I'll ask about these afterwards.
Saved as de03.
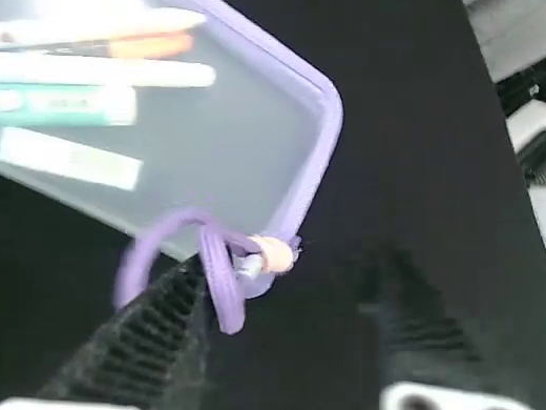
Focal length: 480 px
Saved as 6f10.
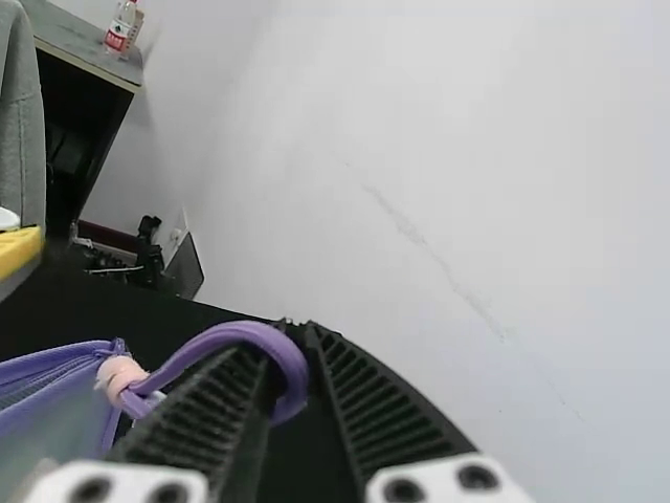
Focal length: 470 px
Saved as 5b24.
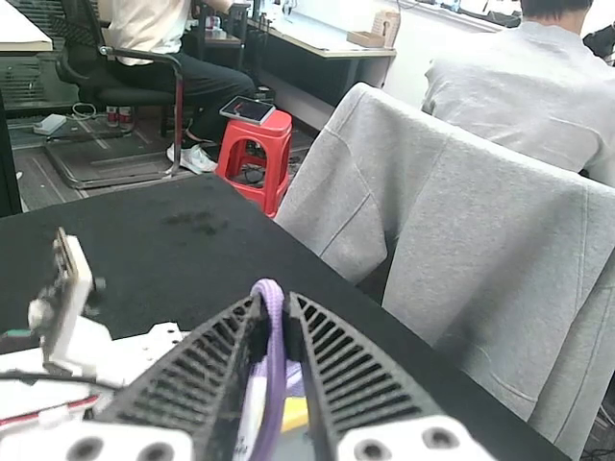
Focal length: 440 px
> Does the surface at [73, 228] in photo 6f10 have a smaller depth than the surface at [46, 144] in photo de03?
No.
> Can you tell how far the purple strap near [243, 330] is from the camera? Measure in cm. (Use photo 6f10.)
12.2
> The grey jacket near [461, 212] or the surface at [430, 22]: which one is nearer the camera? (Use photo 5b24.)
grey jacket near [461, 212]
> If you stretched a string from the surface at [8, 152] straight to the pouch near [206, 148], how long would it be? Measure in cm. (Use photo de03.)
9.9
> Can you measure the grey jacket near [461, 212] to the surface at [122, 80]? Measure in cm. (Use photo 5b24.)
173.5
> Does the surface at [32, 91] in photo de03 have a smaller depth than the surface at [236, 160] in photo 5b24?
Yes.
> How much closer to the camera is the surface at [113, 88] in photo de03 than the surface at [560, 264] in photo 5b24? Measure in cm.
37.6
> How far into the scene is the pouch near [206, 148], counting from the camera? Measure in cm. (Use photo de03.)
26.9
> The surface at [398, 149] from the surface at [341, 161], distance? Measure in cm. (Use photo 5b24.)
11.0
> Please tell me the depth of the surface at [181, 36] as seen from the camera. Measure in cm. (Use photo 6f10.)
167.4
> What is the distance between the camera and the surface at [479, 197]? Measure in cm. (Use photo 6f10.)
71.7
